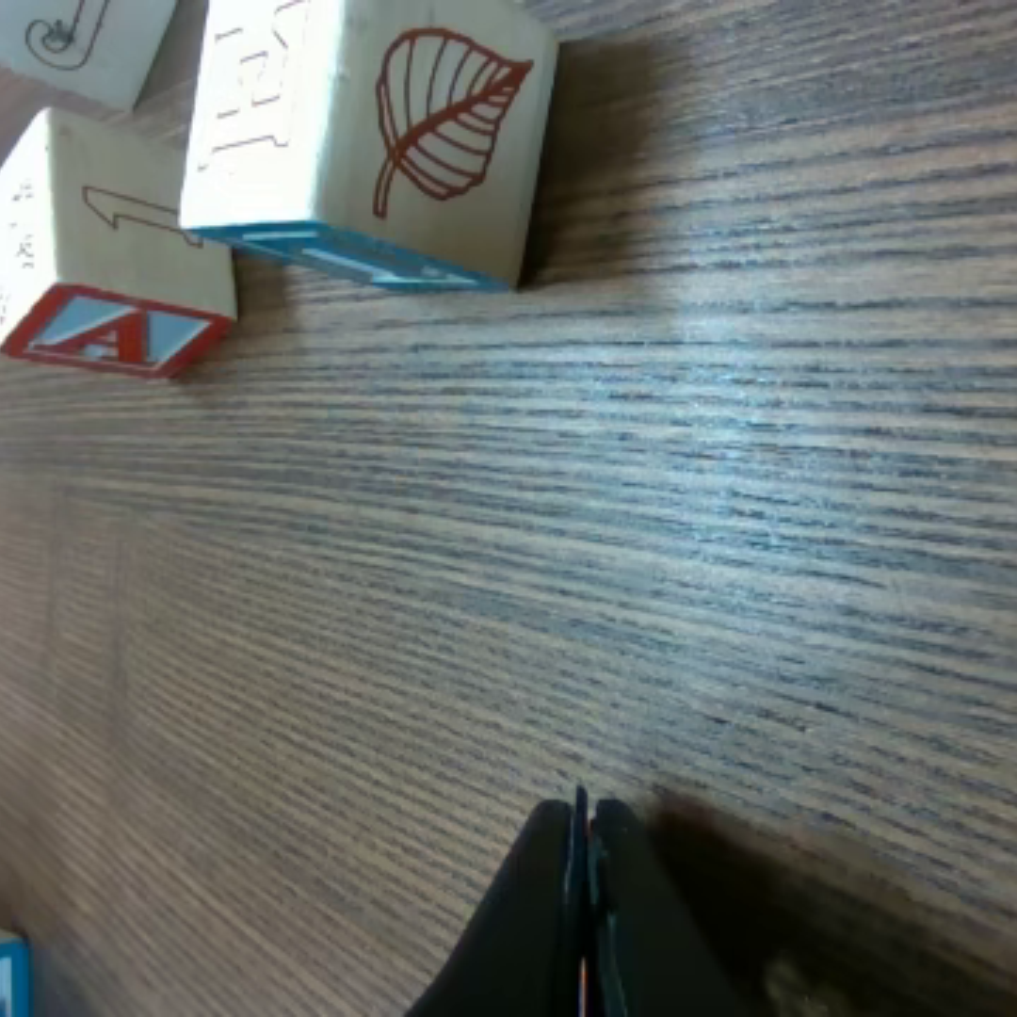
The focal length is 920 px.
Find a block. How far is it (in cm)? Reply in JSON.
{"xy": [368, 117], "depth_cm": 9.2}
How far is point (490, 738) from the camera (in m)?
0.111
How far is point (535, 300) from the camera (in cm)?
10.8
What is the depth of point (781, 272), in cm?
8.8
